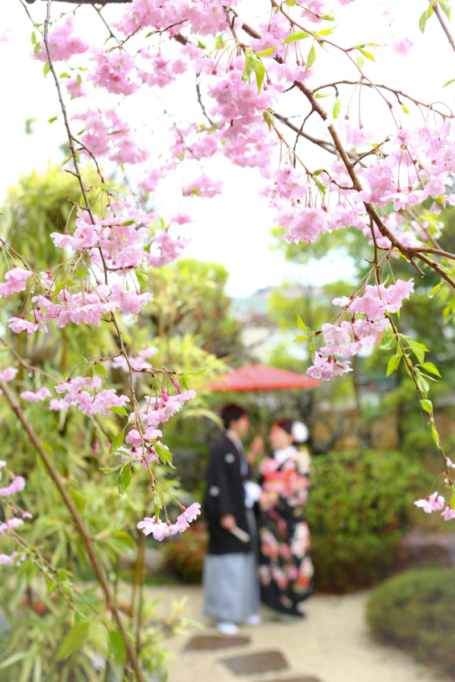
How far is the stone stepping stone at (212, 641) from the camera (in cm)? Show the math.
Edge pixels: (186, 643), (249, 641)
Actual size ≈ 34.9 cm
Apparent size = sqrt((249 - 186)^2 + (643 - 641)^2) = 63 px
Focal length ≈ 570 px
Depth = focal length * actual size / apparent size = 570 * 34.9 / 63 = 315.8 cm
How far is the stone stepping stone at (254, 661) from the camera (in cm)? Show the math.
Edge pixels: (227, 667), (284, 657)
Actual size ≈ 29.3 cm
Apparent size = sqrt((284 - 227)^2 + (667 - 657)^2) = 58 px
Depth = focal length * actual size / apparent size = 570 * 29.3 / 58 = 287.9 cm
